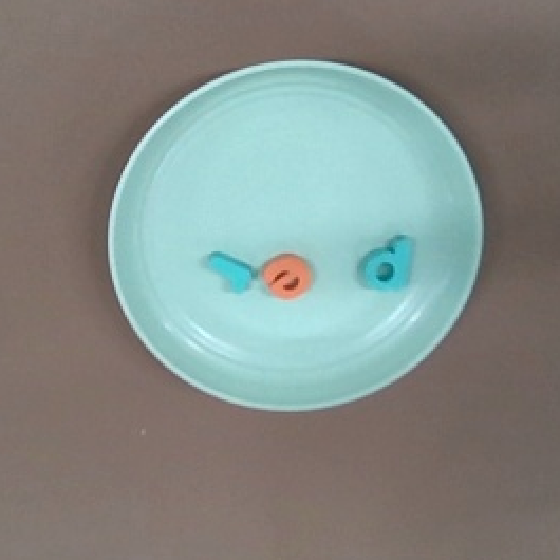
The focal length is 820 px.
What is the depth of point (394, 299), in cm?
47.2
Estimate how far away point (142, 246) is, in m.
0.445
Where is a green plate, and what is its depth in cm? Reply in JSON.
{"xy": [313, 159], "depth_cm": 43.8}
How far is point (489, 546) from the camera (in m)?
0.560
